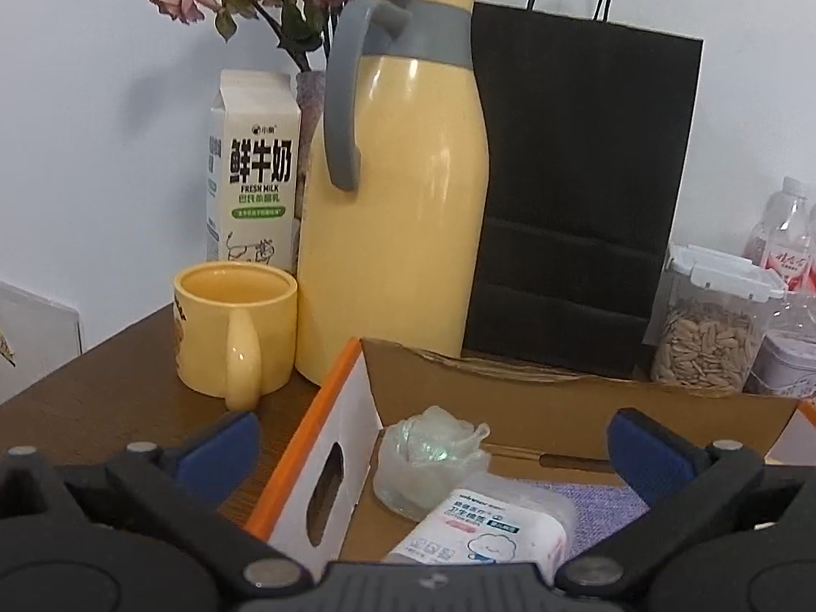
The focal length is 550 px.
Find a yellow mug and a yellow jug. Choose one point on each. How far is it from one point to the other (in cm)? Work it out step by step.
Yellow mug: at (232, 309), depth ≈ 34.9 cm
Yellow jug: at (395, 190), depth ≈ 36.1 cm
Gap across the image ≈ 13.4 cm
Depth gap = 36.1 - 34.9 = 1.2 cm
Total distance = √(gap across the image² + depth gap²) = √(13.4² + 1.2²) = 13.5 cm
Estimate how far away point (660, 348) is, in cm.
49.4
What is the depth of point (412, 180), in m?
0.362
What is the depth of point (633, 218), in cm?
46.9
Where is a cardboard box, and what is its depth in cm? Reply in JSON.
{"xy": [318, 511], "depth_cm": 22.9}
